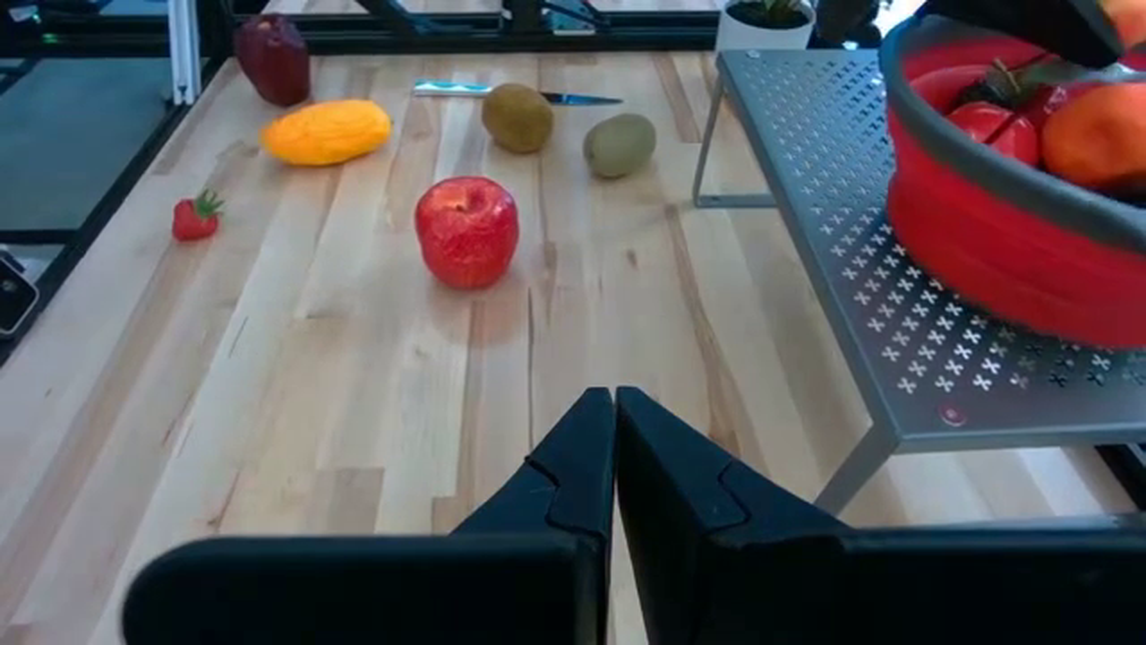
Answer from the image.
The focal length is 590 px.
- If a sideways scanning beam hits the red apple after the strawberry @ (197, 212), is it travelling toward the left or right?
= right
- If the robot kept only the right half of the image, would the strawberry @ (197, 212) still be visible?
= no
